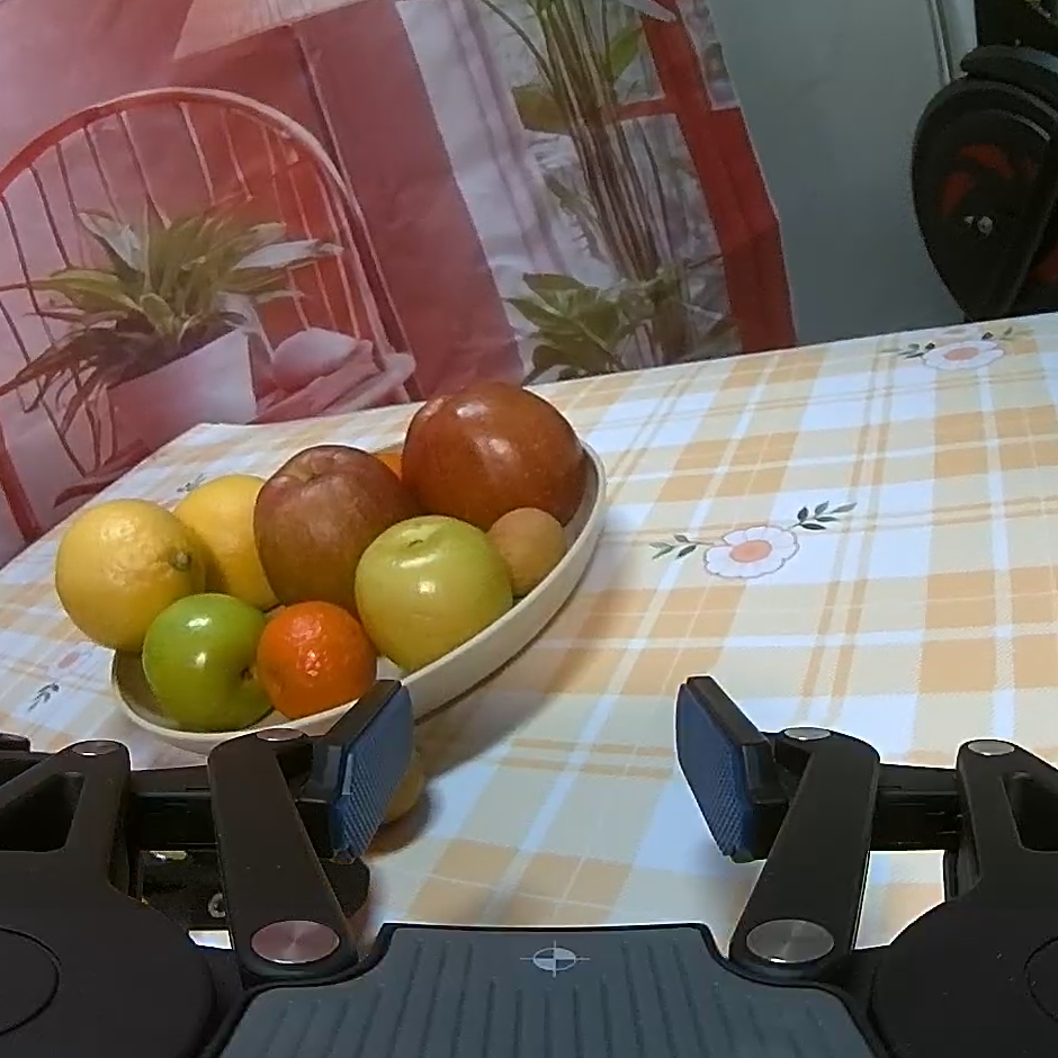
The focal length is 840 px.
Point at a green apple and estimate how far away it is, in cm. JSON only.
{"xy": [436, 583], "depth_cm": 23.3}
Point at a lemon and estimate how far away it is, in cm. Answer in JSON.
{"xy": [129, 557], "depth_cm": 26.3}
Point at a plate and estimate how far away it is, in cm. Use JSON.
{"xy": [511, 634], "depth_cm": 23.2}
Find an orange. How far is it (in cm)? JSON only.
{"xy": [316, 658], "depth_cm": 23.1}
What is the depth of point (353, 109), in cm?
73.5
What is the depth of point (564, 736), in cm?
21.8
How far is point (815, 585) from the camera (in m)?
0.238
